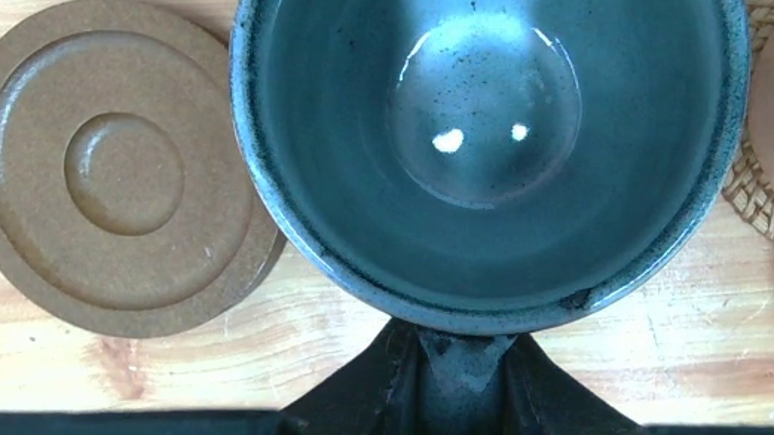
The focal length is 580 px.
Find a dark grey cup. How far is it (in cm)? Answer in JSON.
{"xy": [490, 82], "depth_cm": 11.9}
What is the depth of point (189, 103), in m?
0.184
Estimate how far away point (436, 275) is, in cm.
10.5
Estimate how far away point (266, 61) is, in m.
0.094
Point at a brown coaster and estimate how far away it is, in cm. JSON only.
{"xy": [127, 223], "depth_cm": 19.4}
